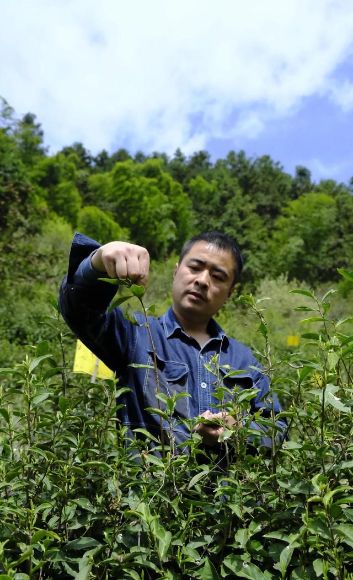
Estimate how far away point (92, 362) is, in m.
3.47
